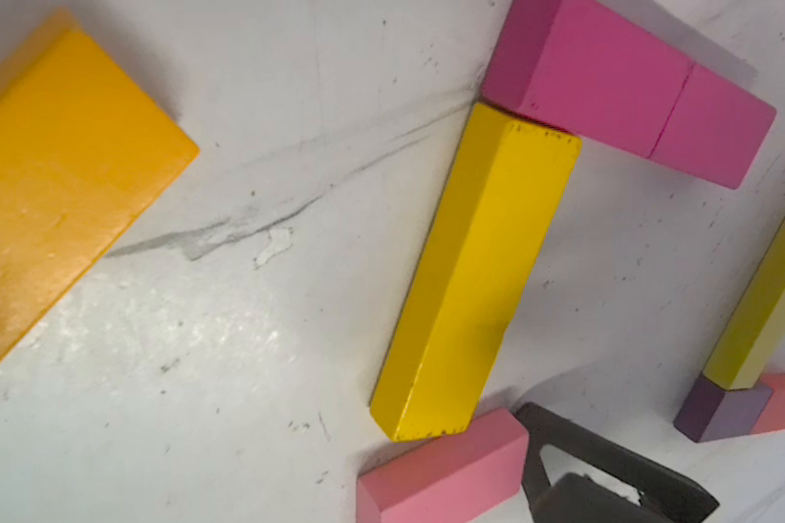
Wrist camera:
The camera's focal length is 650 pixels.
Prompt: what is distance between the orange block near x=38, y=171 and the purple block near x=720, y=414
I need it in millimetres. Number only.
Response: 311

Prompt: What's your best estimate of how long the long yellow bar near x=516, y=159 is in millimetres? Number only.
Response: 89

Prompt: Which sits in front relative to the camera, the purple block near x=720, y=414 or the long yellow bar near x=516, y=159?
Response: long yellow bar

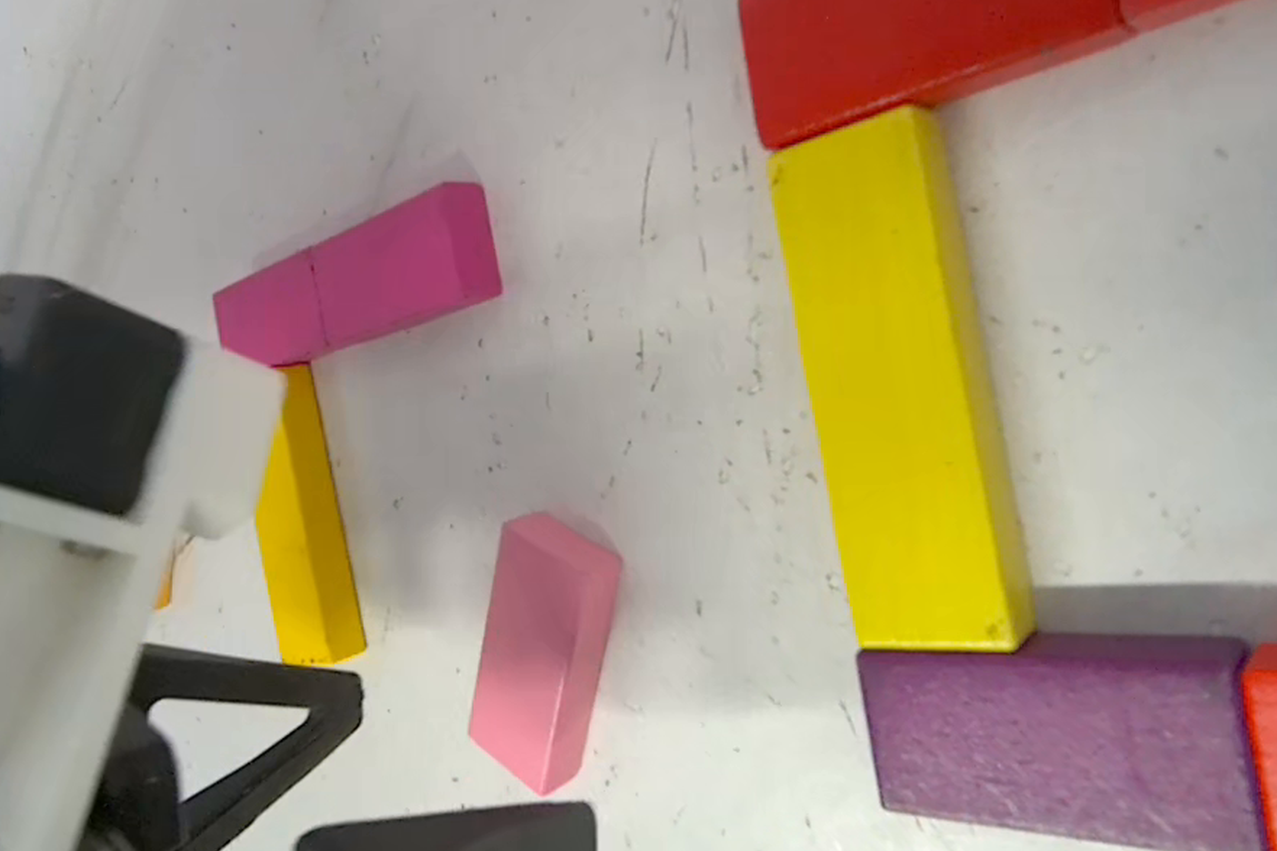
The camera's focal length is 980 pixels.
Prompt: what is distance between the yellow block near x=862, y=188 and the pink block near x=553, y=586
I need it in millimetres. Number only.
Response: 119

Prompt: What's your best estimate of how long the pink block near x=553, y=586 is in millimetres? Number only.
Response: 66

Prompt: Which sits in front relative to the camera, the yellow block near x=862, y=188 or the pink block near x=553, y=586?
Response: yellow block

